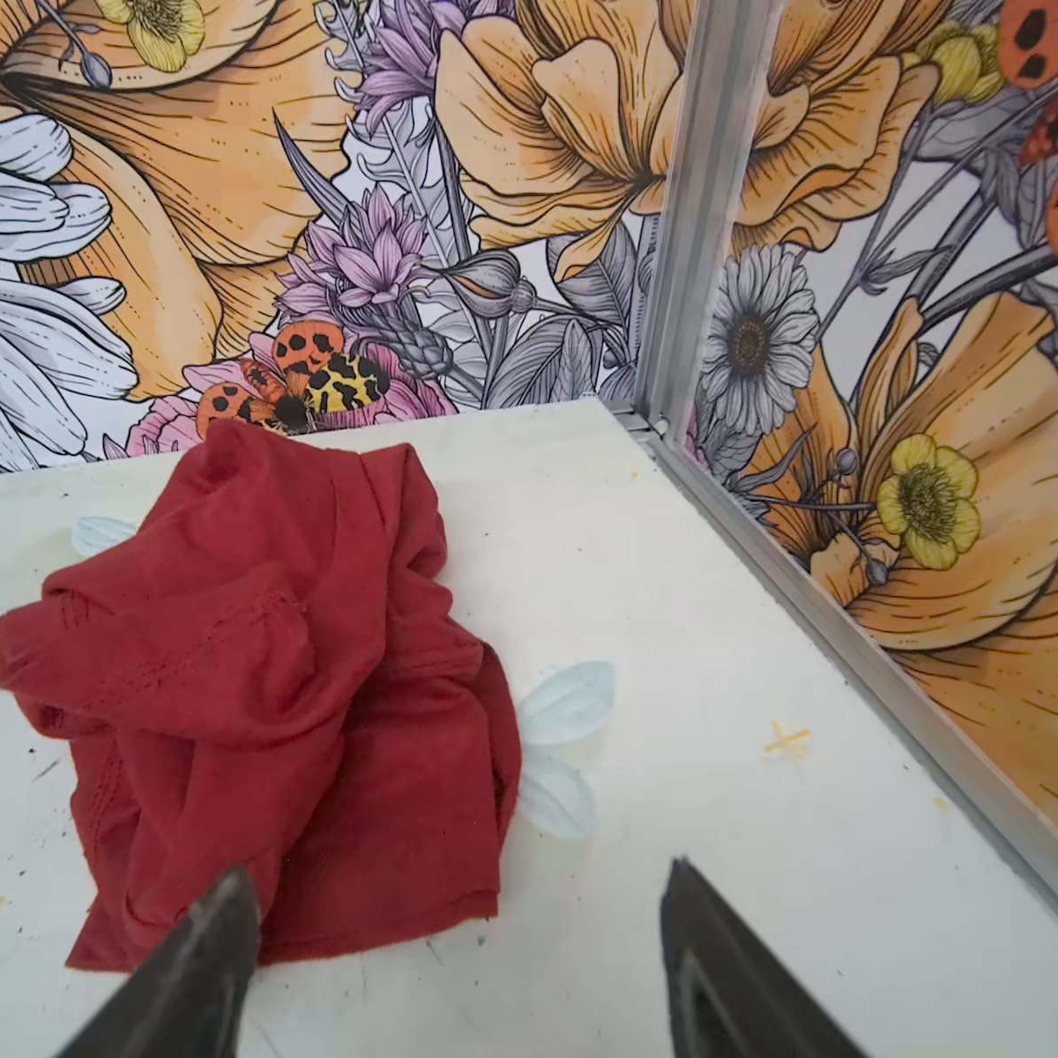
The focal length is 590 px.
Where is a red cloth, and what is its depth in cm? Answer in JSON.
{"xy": [269, 698], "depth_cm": 18.3}
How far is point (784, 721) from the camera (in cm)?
25.8
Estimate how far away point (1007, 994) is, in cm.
18.3
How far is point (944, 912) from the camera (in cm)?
20.0
